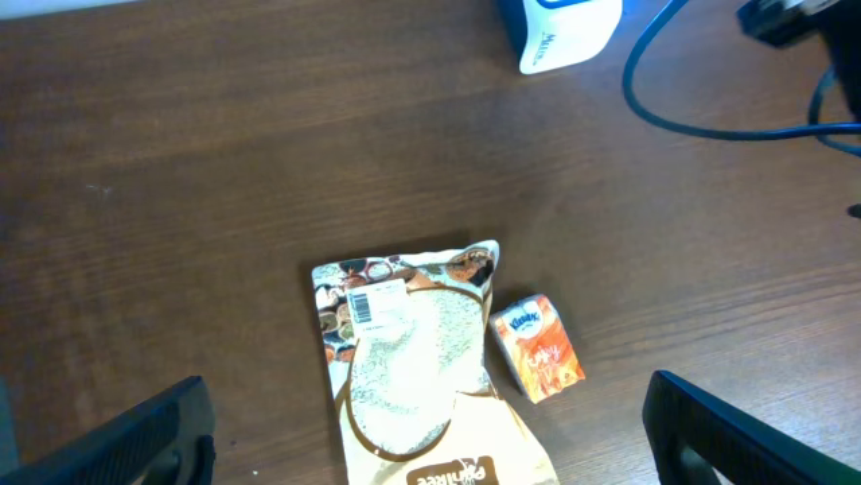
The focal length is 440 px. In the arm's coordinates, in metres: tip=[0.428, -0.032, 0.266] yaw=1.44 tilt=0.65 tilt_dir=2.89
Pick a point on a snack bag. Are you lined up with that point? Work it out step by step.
Snack bag: at (405, 377)
Where the gripper would land if it went straight down: (400, 347)
Offset right in the picture ≈ 0.004 m
Offset up in the picture ≈ -0.024 m
Picture right, in the arm's axes = (cos(yaw), sin(yaw)) = (cos(1.44), sin(1.44)) = (0.130, 0.991)
Picture up, in the arm's axes = (-sin(yaw), cos(yaw)) = (-0.991, 0.130)
Move = offset right * picture right + offset up * picture up = 0.004 * (0.130, 0.991) + (-0.024) * (-0.991, 0.130) = (0.024, 0.001) m
Target = tip + move = (0.428, -0.032) + (0.024, 0.001) = (0.452, -0.031) m
Length of the move = sqrt(0.024^2 + 0.001^2) = 0.024 m
Lined up (within 0.02 m)? 0.024 >= 0.02, so no
